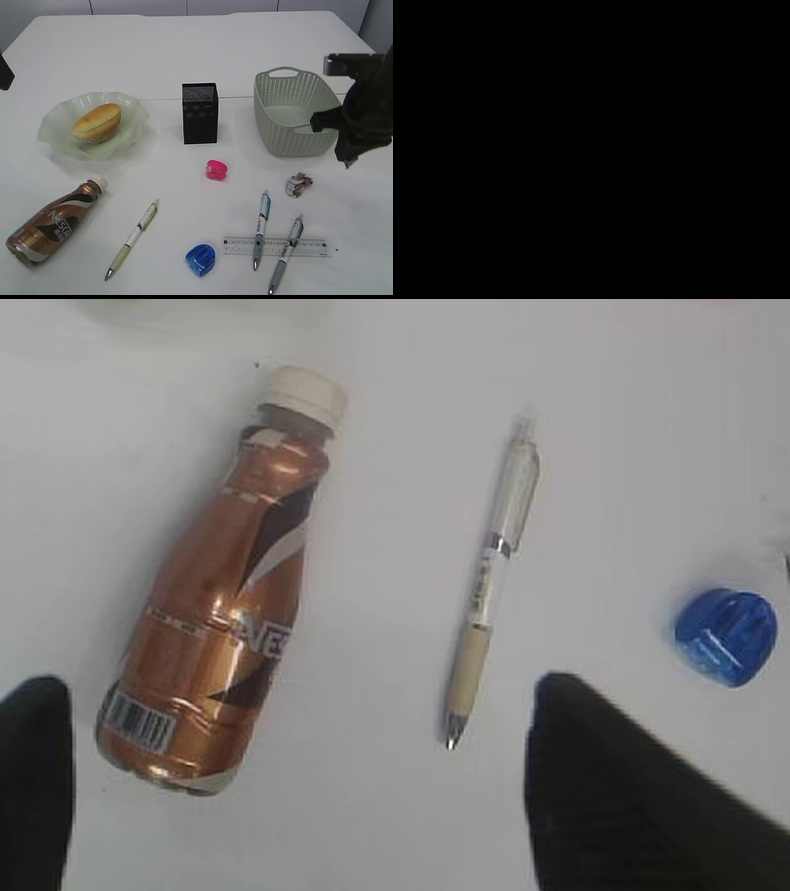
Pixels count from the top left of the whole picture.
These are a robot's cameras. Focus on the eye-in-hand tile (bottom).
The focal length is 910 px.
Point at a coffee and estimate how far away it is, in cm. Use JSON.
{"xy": [225, 625], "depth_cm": 33.1}
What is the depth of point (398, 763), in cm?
40.0
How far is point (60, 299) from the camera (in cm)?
37.8
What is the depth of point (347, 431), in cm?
39.7
